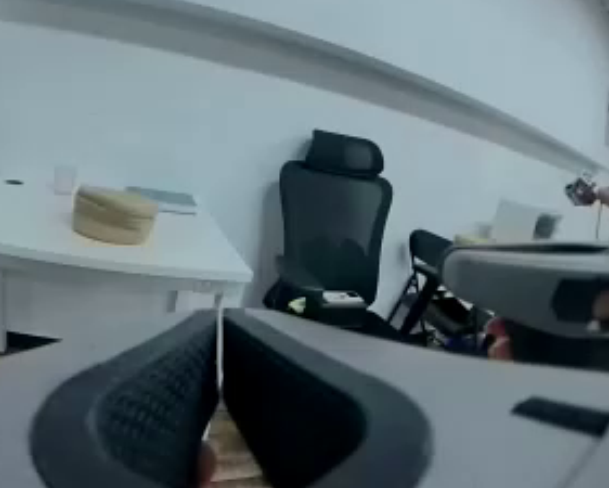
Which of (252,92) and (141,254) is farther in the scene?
(252,92)

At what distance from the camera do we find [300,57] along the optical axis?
3.950ft

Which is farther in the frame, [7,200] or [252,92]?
[252,92]

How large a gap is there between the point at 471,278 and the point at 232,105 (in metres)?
1.18

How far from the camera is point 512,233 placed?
5.969 feet

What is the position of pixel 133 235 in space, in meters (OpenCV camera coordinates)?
(-0.386, -0.004, 0.692)

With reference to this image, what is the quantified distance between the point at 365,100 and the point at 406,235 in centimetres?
75.0

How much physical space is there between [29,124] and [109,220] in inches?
25.40

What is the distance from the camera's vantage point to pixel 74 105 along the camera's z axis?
880 mm

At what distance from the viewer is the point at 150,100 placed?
100.0 cm

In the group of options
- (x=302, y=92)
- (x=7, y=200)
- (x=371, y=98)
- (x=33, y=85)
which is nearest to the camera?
(x=7, y=200)

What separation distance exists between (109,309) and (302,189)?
92.1 cm

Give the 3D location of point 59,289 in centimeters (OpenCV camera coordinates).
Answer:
(-93.4, 24.0, 109.5)

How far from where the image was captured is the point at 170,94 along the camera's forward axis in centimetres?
102.4

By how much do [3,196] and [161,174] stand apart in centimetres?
56.4

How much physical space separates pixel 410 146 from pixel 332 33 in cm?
74.6

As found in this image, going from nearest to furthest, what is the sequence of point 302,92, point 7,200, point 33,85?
point 7,200 → point 33,85 → point 302,92

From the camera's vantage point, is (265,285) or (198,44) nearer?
(198,44)

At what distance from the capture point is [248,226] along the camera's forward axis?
1.36 metres

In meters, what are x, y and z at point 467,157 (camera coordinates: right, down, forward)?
(0.960, -0.452, 1.861)

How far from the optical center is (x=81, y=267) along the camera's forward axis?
0.57 m

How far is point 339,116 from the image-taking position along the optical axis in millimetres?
1379

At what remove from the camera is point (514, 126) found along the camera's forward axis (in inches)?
77.57
